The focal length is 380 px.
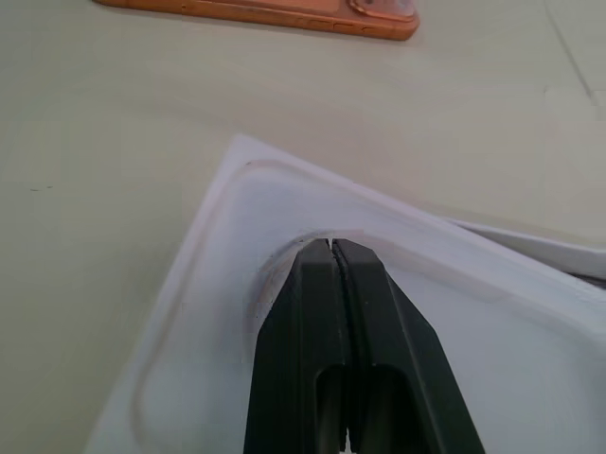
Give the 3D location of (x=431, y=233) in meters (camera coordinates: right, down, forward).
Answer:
(0.043, 0.002, 0.120)

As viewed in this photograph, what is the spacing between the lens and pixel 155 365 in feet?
0.282

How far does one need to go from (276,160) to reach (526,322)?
0.317 feet

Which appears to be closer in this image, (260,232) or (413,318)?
(413,318)

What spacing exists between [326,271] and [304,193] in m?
0.047

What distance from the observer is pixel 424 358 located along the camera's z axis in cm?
6.1

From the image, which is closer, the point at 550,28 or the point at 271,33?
the point at 271,33

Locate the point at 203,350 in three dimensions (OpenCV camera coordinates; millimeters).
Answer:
(-23, 30, 90)

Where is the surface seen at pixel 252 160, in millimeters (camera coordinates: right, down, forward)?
(-16, -23, 131)

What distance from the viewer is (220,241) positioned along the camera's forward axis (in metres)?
0.105

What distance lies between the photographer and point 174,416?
0.081 metres

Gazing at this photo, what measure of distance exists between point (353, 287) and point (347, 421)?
0.076 feet

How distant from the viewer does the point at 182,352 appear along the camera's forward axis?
88 millimetres

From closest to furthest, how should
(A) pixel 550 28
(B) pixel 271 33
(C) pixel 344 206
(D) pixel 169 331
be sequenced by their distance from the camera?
1. (D) pixel 169 331
2. (C) pixel 344 206
3. (B) pixel 271 33
4. (A) pixel 550 28

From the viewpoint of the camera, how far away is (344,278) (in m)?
0.075

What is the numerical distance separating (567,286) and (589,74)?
20.4 centimetres

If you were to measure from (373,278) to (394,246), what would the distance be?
0.154 feet

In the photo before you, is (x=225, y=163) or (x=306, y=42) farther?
(x=306, y=42)

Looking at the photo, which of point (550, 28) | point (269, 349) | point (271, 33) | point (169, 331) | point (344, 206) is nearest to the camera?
point (269, 349)

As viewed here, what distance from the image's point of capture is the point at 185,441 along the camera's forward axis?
0.080m

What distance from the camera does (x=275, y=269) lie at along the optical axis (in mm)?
106

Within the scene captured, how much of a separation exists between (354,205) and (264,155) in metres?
0.039

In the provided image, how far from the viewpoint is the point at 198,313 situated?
9.4 cm
